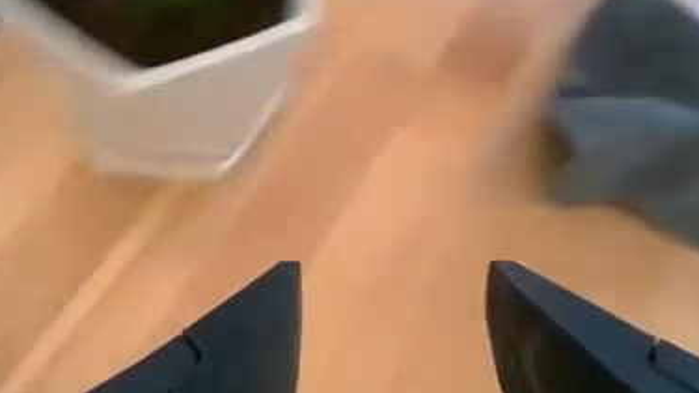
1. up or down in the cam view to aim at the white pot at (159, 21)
up
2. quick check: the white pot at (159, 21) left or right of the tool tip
left
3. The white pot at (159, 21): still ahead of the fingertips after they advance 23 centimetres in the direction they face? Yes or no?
No
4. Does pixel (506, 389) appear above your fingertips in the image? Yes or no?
No
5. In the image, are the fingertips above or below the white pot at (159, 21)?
Below
